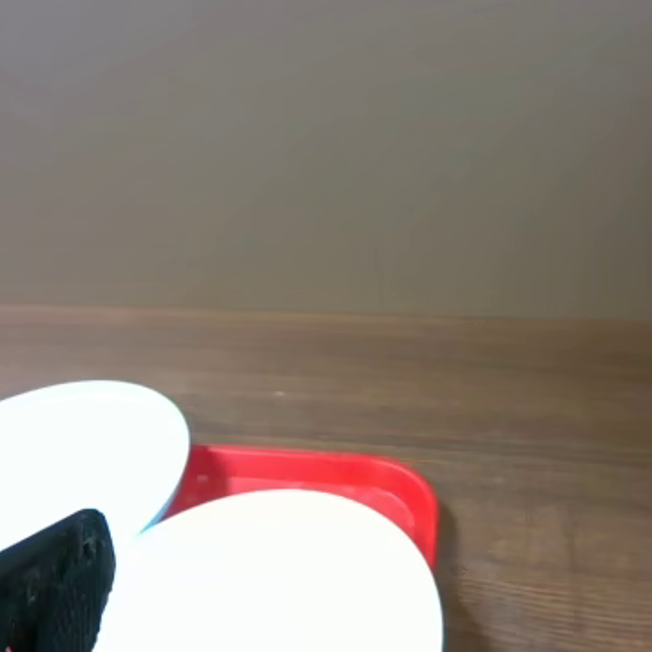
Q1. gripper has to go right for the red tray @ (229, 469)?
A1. no

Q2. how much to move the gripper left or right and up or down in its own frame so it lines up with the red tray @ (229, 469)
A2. 11.3 centimeters left / 18.2 centimeters down

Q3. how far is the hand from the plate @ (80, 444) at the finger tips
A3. 38.4 centimeters

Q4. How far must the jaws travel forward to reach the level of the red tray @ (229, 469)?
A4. 24.5 centimeters

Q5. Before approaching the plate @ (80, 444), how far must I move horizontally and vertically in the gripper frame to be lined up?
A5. 22.0 centimeters left / 17.4 centimeters down

